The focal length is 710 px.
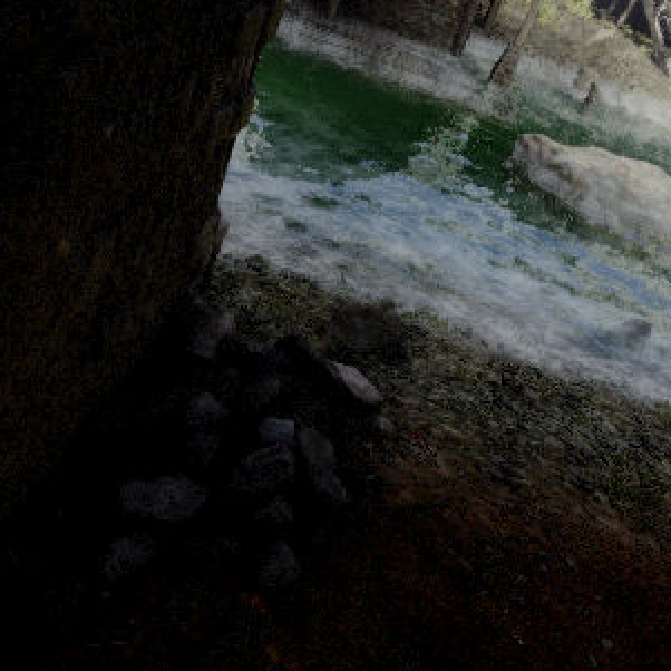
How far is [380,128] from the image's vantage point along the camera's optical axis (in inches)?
864

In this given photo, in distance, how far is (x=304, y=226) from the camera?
1452cm

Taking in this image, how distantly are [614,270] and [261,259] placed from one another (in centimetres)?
1107

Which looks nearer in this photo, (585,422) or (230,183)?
(585,422)

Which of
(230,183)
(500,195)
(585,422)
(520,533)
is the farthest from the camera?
(500,195)

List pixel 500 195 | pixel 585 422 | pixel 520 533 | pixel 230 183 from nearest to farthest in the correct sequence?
pixel 520 533 < pixel 585 422 < pixel 230 183 < pixel 500 195

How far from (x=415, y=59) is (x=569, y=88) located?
9122 millimetres

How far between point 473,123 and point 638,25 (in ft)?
60.7

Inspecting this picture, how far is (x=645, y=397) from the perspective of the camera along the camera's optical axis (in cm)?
1223

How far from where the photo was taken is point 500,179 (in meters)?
21.5

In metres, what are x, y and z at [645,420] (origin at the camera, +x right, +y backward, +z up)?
(4.99, -11.27, -1.36)

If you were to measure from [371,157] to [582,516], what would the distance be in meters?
13.9

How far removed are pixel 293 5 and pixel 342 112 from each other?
558cm

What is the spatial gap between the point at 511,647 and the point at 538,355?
286 inches

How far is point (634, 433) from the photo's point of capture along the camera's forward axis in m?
10.6

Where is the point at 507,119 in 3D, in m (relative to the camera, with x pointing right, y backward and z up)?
(6.37, -26.25, 8.02)

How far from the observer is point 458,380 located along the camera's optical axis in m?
10.3

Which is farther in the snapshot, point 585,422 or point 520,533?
point 585,422

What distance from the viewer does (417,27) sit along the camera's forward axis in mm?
27244

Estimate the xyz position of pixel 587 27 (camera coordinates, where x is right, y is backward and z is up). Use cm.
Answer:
(1230, -3443, 1503)

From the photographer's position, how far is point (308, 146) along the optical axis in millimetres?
18866

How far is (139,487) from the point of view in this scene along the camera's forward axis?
568 centimetres
